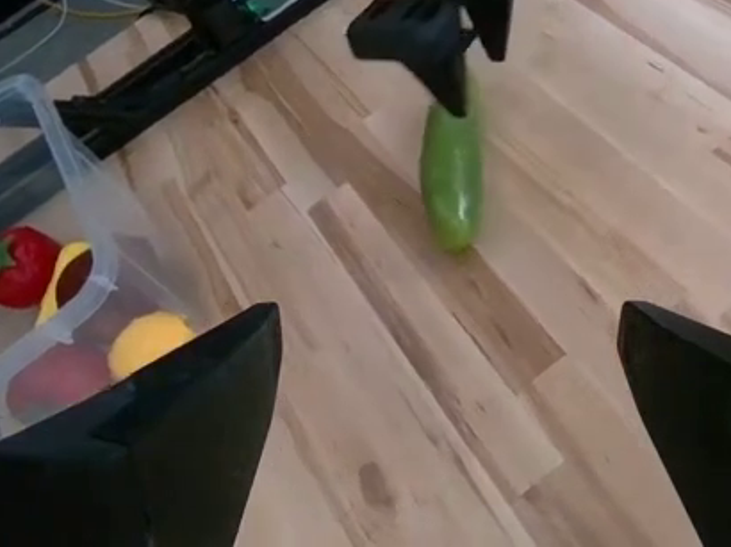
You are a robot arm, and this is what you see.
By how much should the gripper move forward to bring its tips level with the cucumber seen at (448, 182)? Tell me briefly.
30.7 cm forward.
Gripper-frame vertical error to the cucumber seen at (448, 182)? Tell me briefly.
Move 6.1 cm down.
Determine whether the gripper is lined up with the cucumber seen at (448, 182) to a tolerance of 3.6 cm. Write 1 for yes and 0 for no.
0
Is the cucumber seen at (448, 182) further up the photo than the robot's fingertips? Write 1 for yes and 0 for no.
1.
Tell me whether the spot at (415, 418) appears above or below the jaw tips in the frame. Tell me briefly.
In the frame, the spot at (415, 418) is below the jaw tips.
